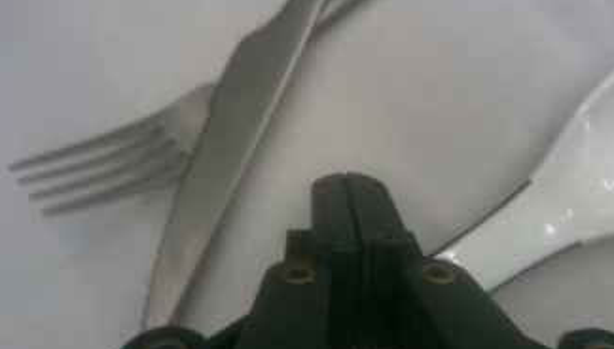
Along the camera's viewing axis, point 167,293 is 0.109 metres out.
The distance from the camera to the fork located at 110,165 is 0.124 metres.
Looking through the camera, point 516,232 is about 0.109 metres away.
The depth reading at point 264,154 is 0.122 metres.
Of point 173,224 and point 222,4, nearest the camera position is point 173,224.
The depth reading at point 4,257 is 0.116 metres.
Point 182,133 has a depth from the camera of 0.124 metres.
